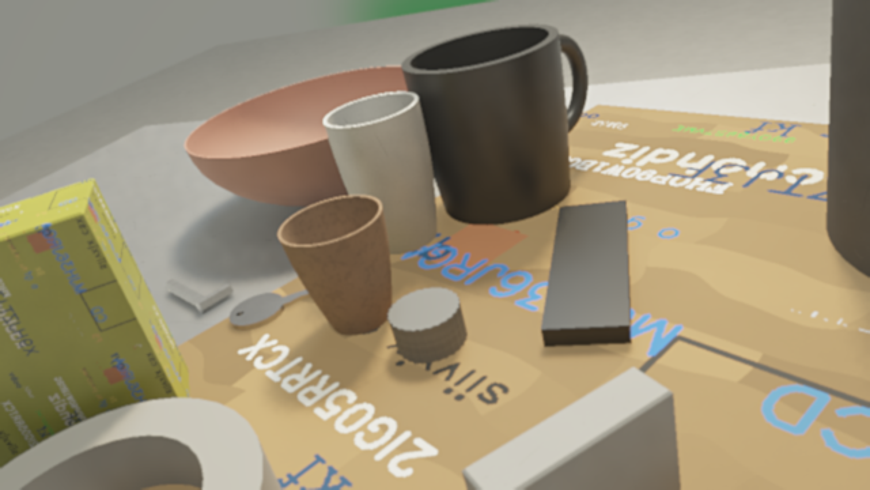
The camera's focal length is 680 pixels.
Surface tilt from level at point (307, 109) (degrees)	62
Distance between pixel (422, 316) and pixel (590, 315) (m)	0.066
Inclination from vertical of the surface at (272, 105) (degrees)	12
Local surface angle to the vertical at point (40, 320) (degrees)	0
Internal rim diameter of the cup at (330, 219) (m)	0.044
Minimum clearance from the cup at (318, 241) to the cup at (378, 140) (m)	0.026
